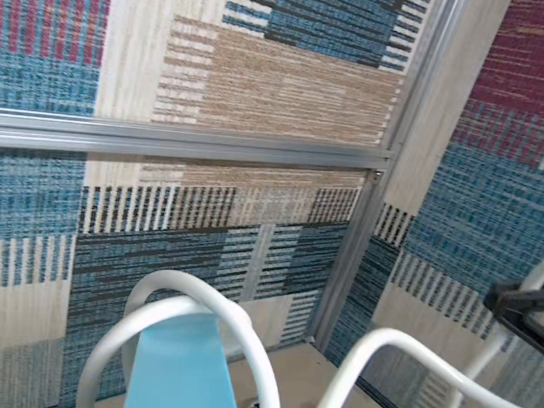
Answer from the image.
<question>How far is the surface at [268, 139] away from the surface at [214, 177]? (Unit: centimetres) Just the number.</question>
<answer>9</answer>
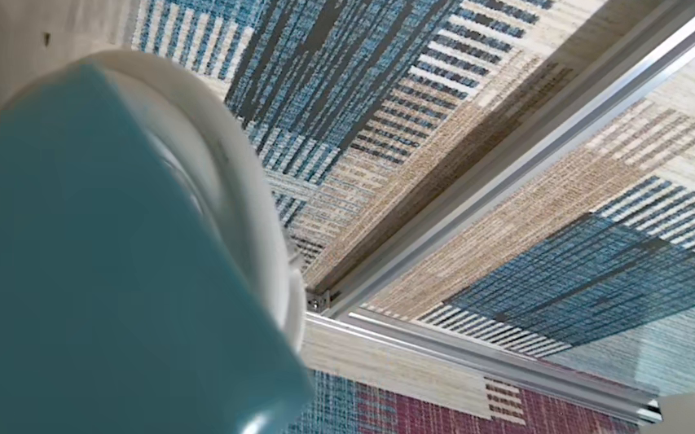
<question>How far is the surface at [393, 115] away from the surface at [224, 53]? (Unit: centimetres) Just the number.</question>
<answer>17</answer>
